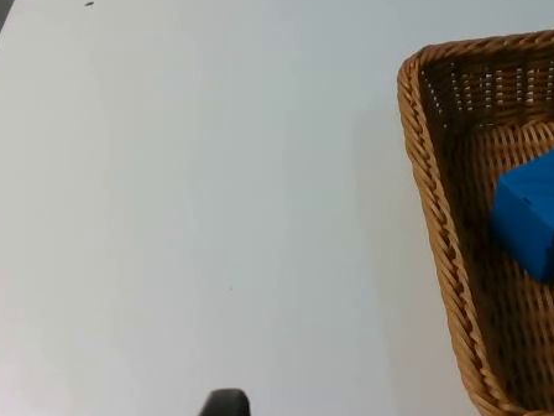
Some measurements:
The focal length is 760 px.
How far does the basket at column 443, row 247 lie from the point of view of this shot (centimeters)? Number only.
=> 42.3
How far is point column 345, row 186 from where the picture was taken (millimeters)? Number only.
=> 552
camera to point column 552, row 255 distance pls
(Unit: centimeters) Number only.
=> 44.2
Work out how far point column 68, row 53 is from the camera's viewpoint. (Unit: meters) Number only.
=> 0.713
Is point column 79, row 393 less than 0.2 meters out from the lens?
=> No.
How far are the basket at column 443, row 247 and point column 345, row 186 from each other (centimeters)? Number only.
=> 14.1
